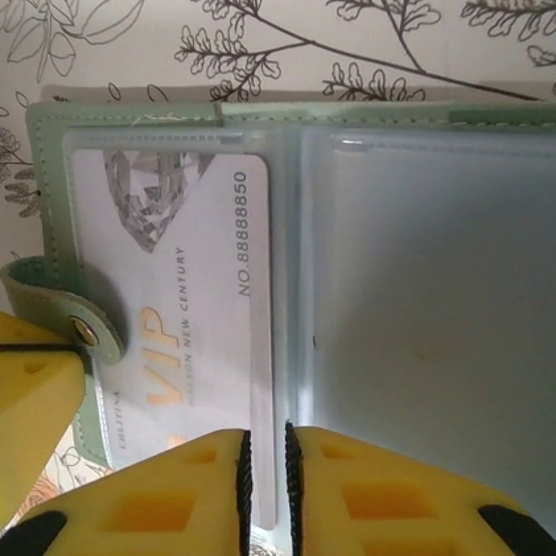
Input: How far left/right must the TCP travel to sit in line with the card holder located at [462, 301]? Use cm.
Output: 3.1cm right
Input: Do we move right or left to line up with the white VIP credit card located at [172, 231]?
Output: left
Input: Need depth of the card holder located at [462, 301] from the camera. Use cm.
Output: 8.3cm
